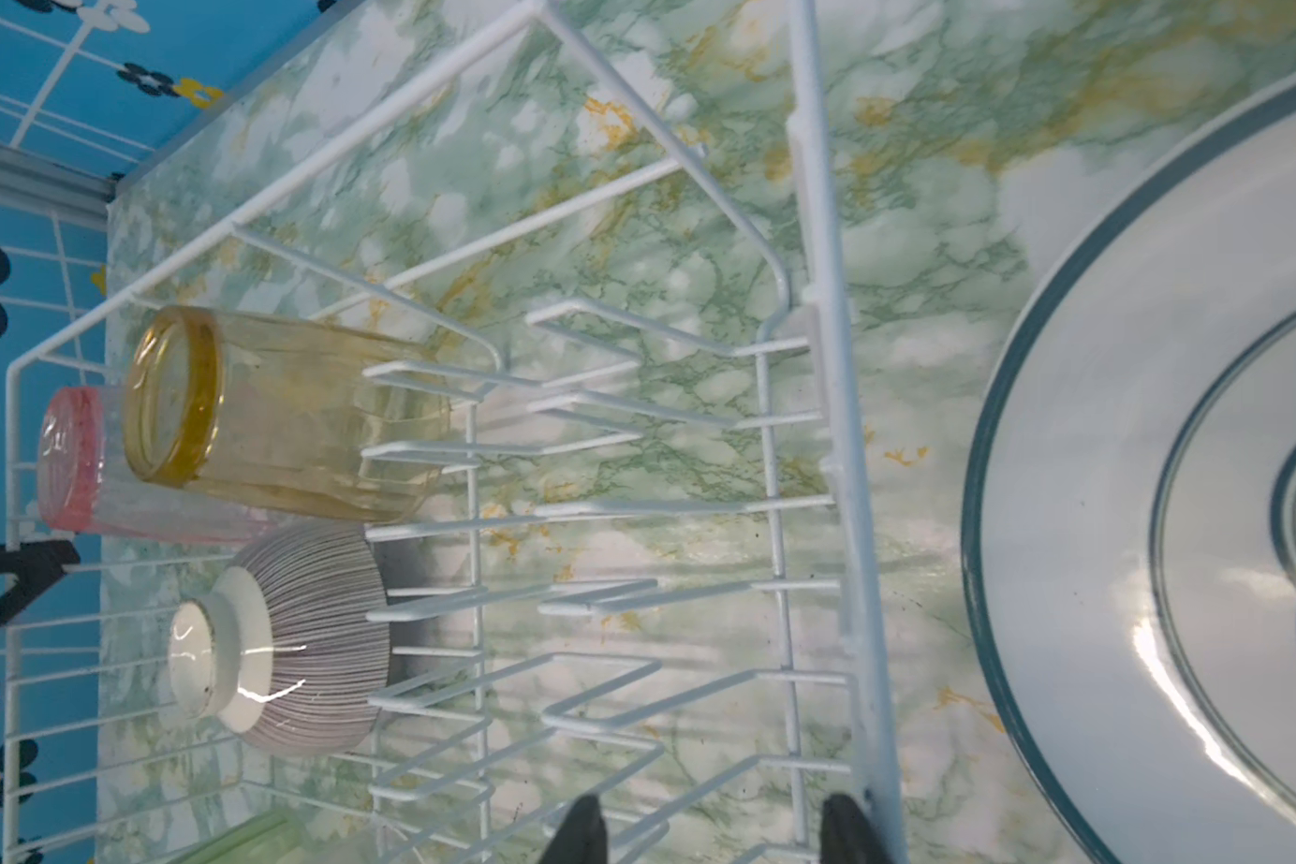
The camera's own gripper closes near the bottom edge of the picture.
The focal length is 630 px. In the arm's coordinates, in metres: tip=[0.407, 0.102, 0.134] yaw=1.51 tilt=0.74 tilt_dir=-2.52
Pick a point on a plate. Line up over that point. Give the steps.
Plate: at (1266, 479)
Going straight down, the gripper lands at: (901, 666)
Error right in the image ≈ 0.086 m
Error up in the image ≈ 0.050 m
Image right, in the arm's axes = (cos(yaw), sin(yaw)) = (cos(1.51), sin(1.51)) = (0.061, 0.998)
Image up, in the arm's axes = (-sin(yaw), cos(yaw)) = (-0.998, 0.061)
Move = error right × image right + error up × image up = 0.086 × (0.061, 0.998) + 0.050 × (-0.998, 0.061) = (-0.045, 0.089) m
New position = tip + move = (0.407, 0.102) + (-0.045, 0.089) = (0.362, 0.191) m
Distance to move = √((-0.045)² + 0.089²) = 0.100 m
Lined up already (within 0.02 m)? 0.100 ≥ 0.02, so no
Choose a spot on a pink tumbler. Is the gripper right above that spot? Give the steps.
Pink tumbler: at (93, 495)
Going straight down, the gripper lands at: (901, 666)
Error right in the image ≈ -0.329 m
Error up in the image ≈ 0.057 m
Image right, in the arm's axes = (cos(yaw), sin(yaw)) = (cos(1.51), sin(1.51)) = (0.061, 0.998)
Image up, in the arm's axes = (-sin(yaw), cos(yaw)) = (-0.998, 0.061)
Move = error right × image right + error up × image up = -0.329 × (0.061, 0.998) + 0.057 × (-0.998, 0.061) = (-0.077, -0.325) m
New position = tip + move = (0.407, 0.102) + (-0.077, -0.325) = (0.330, -0.223) m
Distance to move = √((-0.077)² + (-0.325)²) = 0.334 m
Lined up (within 0.02 m)? 0.334 ≥ 0.02, so no
